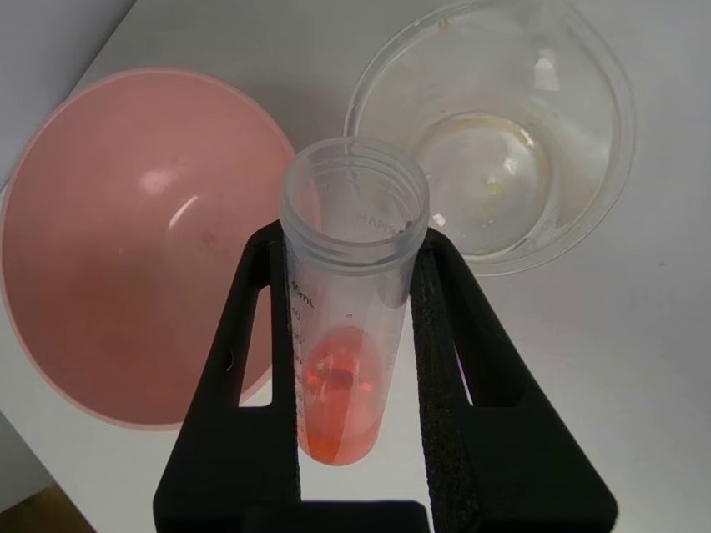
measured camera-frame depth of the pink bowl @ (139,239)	28.0 cm
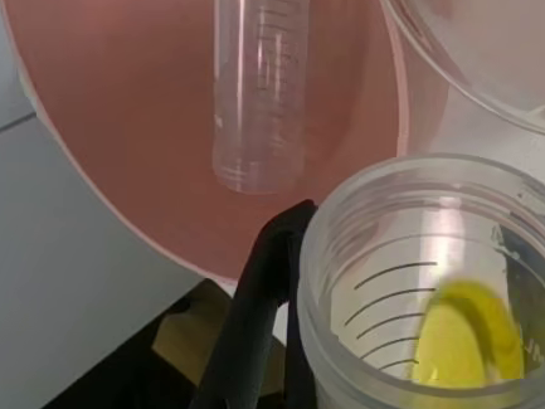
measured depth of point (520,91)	25.9 cm
